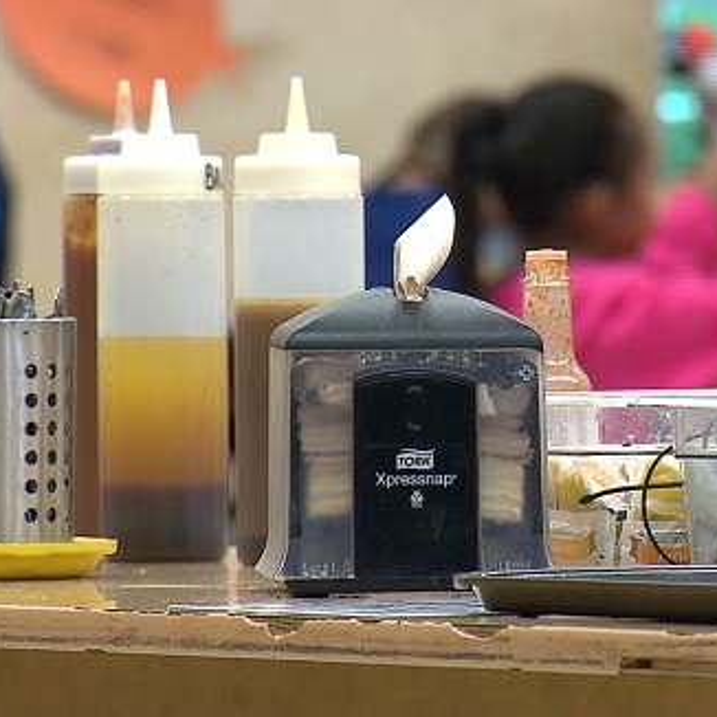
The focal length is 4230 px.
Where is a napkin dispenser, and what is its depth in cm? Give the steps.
Pixel: (403, 440)
Edges: (363, 590), (447, 203)
Apparent span = √((447 - 363)² + (590 - 203)²) = 396 px
Real span ≈ 20.6 cm
Depth = focal length · real span / apparent span = 4230 · 20.6 / 396 = 220.0 cm
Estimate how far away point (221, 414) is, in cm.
251.6
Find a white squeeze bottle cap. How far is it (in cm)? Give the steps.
Pixel: (298, 159)
Edges: (238, 157), (359, 163)
Apparent span = √((359 - 238)² + (163 - 157)²) = 121 px
Real span ≈ 7.0 cm
Depth = focal length · real span / apparent span = 4230 · 7.0 / 121 = 244.7 cm
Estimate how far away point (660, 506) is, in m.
2.29
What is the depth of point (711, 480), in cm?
221.6
